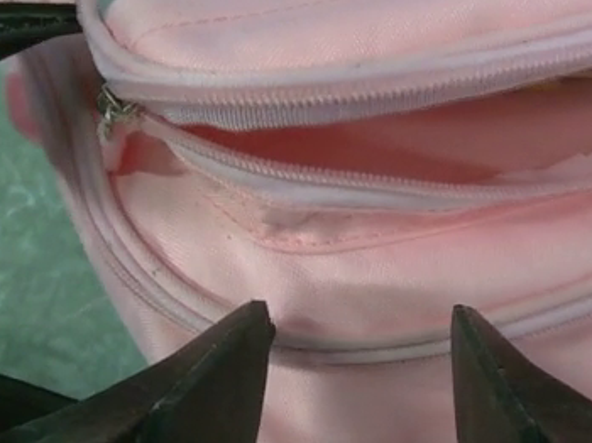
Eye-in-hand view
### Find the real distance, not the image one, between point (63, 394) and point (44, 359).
Around 28 mm.

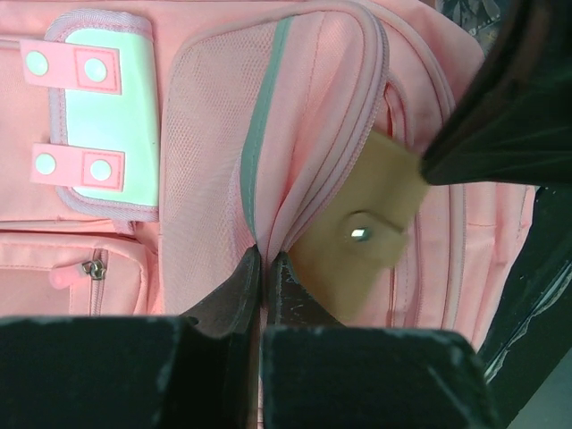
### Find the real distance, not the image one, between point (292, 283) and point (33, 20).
Around 216 mm.

